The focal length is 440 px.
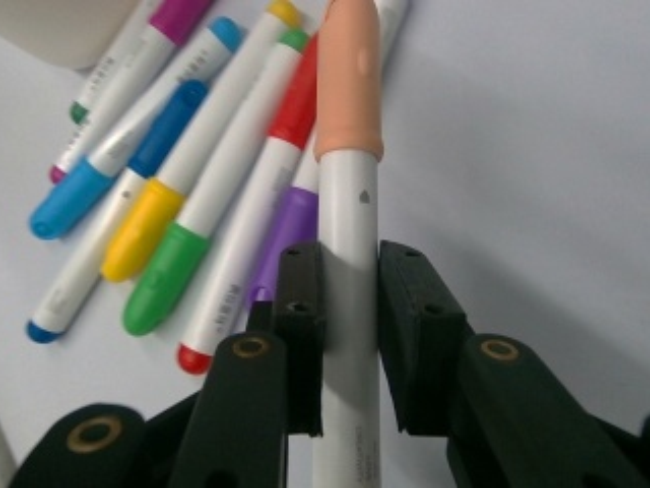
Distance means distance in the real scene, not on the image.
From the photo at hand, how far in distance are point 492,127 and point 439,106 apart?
0.065 ft

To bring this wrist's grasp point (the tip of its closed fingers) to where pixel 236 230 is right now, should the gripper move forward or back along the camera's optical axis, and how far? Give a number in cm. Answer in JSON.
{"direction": "forward", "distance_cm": 5.0}

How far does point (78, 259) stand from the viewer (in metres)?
0.195

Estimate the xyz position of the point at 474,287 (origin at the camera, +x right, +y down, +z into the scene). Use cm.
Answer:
(4.6, 1.4, 14.0)

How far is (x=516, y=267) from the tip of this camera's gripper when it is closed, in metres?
0.060

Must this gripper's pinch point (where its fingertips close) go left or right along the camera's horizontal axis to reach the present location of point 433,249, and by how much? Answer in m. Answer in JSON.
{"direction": "right", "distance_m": 0.032}

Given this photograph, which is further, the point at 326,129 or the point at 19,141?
the point at 19,141

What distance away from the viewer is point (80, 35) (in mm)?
207

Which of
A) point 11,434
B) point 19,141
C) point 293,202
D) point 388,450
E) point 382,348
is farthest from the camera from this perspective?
point 19,141

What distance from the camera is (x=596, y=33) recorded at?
143mm

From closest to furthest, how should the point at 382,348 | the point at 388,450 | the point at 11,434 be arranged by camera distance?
the point at 382,348
the point at 388,450
the point at 11,434

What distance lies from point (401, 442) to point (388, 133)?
0.103 meters

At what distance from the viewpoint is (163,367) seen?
6.96 inches

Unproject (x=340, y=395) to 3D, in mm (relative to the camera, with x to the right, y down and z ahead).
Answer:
(3, 30, 87)

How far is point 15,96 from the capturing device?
25.7 cm

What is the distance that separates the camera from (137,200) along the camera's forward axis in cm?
18.7

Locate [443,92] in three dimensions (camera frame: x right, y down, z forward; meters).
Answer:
(0.042, -0.053, 0.157)

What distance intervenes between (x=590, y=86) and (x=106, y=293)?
20.3 cm

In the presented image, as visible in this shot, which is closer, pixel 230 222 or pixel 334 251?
pixel 334 251

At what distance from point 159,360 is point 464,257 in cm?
12.5

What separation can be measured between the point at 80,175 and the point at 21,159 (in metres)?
0.073

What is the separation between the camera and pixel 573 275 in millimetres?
131

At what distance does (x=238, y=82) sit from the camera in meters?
0.182

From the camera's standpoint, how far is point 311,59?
0.169 m

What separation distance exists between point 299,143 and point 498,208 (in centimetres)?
7.4

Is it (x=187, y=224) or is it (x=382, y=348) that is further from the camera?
(x=187, y=224)

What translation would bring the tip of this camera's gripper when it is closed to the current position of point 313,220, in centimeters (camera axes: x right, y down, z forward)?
(-0.8, -1.5, 4.4)
